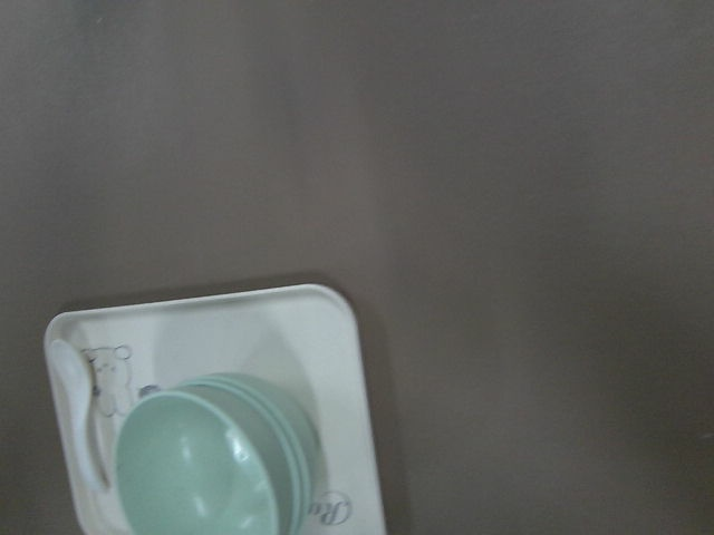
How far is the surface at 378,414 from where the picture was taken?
~36 centimeters

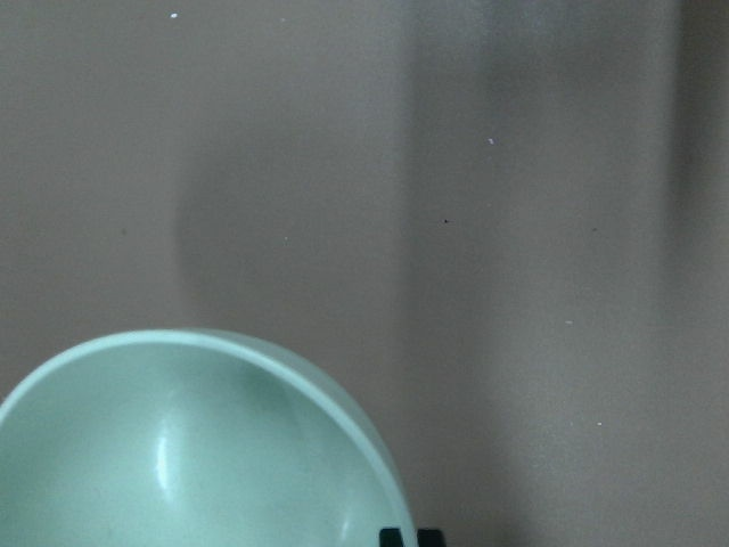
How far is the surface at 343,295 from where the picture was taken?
~28 centimeters

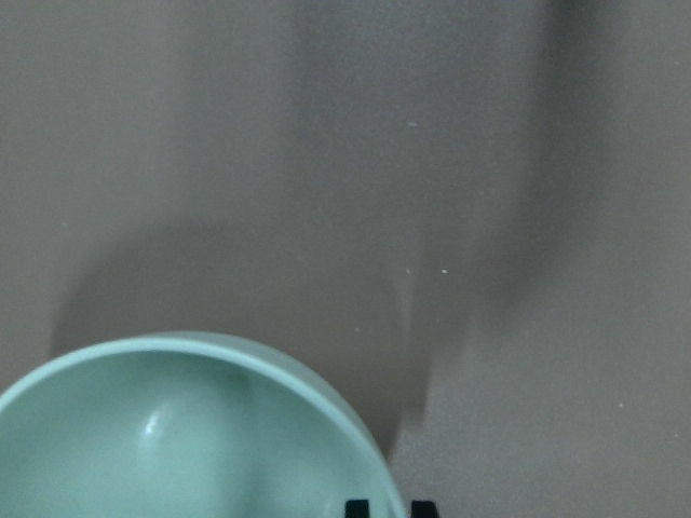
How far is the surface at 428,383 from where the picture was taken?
~18 centimeters

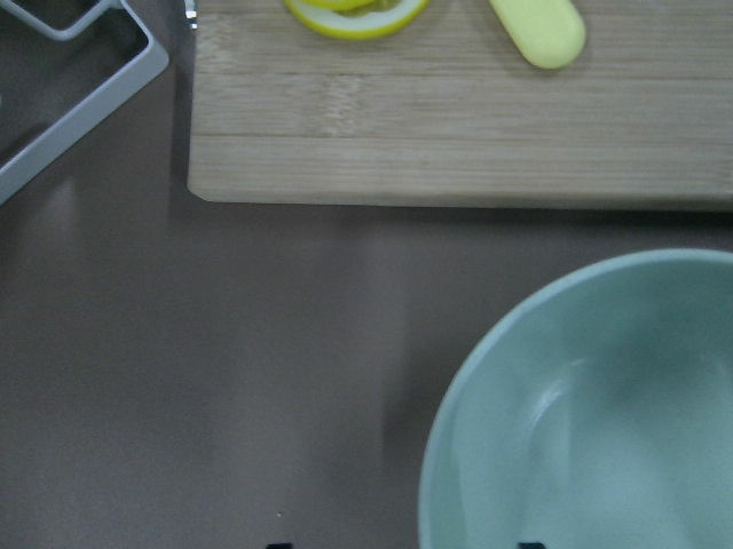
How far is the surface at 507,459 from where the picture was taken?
~18 centimeters

